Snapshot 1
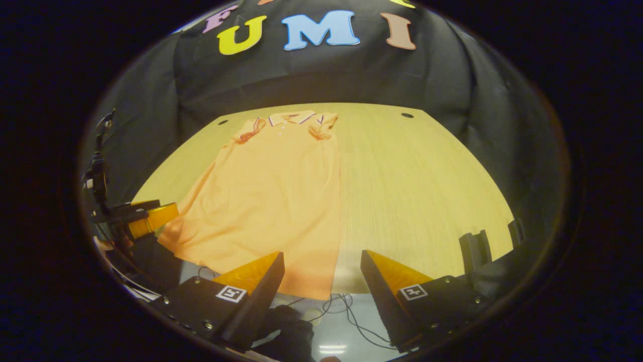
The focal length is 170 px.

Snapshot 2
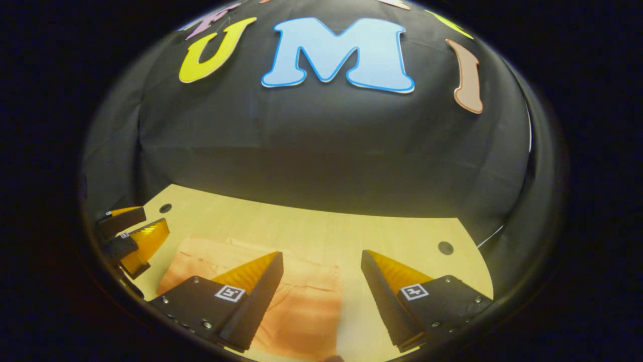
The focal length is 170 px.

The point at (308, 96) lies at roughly 29.4 cm from the camera.
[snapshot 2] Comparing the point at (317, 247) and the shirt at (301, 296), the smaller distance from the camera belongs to the shirt at (301, 296).
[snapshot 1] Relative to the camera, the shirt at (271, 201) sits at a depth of 23.9 cm.
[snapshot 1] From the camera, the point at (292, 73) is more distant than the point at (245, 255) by 37.9 cm.
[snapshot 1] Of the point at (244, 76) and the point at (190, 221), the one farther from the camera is the point at (244, 76).
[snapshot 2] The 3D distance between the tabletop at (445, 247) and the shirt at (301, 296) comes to 35.2 cm.
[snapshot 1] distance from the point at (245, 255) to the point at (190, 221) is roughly 13.1 cm
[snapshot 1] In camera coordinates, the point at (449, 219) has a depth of 19.2 cm.
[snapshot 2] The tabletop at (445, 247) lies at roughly 28.6 cm from the camera.
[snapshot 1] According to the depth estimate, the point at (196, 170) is 32.1 cm from the camera.
